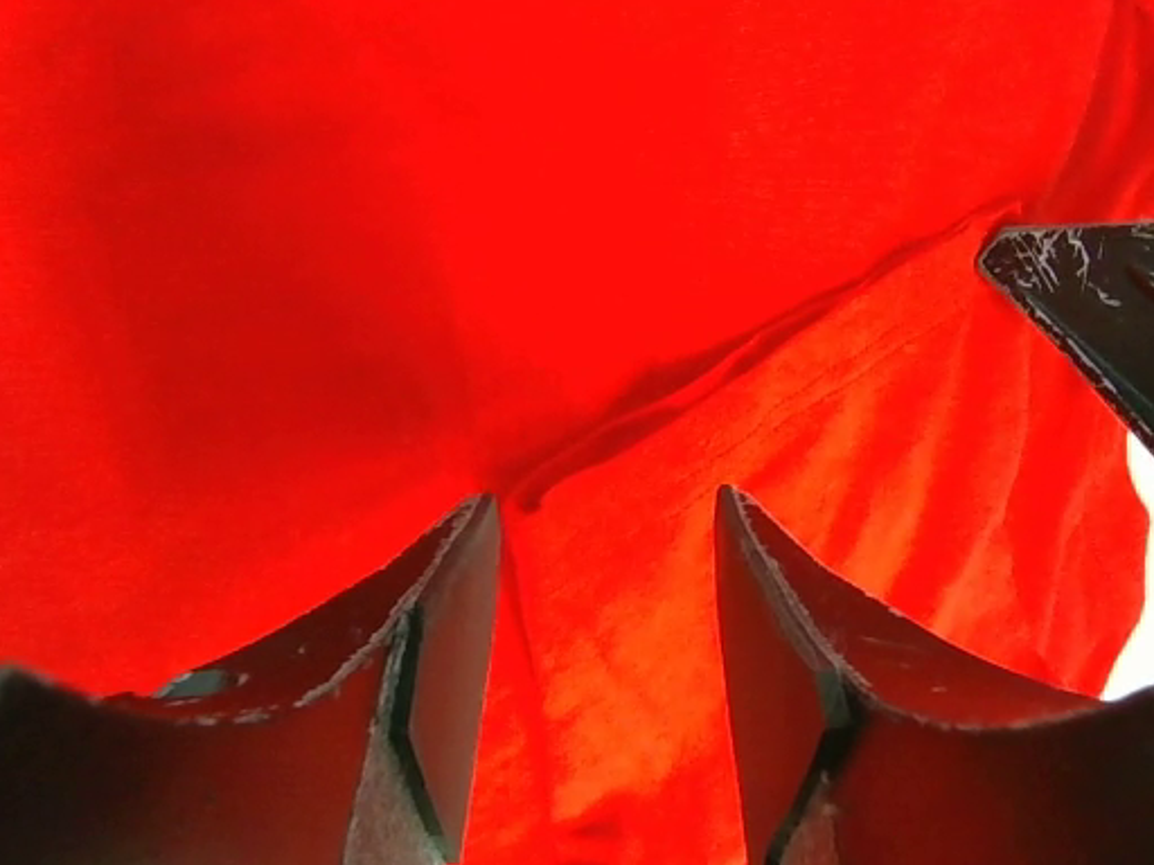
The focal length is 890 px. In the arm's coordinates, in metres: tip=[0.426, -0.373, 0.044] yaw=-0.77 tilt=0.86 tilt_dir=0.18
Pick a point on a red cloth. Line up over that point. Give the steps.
Red cloth: pixel (325, 199)
Spot straight below the gripper: (530, 480)
Error right in the picture ≈ -0.036 m
Error up in the picture ≈ 0.053 m
Picture right, in the arm's axes = (cos(yaw), sin(yaw)) = (cos(-0.77), sin(-0.77)) = (0.718, -0.696)
Picture up, in the arm's axes = (-sin(yaw), cos(yaw)) = (0.696, 0.718)
Move = error right × picture right + error up × picture up = -0.036 × (0.718, -0.696) + 0.053 × (0.696, 0.718) = (0.011, 0.063) m
Goal = tip + move = (0.426, -0.373) + (0.011, 0.063) = (0.437, -0.310) m
Distance to move = √(0.011² + 0.063²) = 0.064 m
Lined up to begin with (within 0.02 m)? 0.064 ≥ 0.02, so no
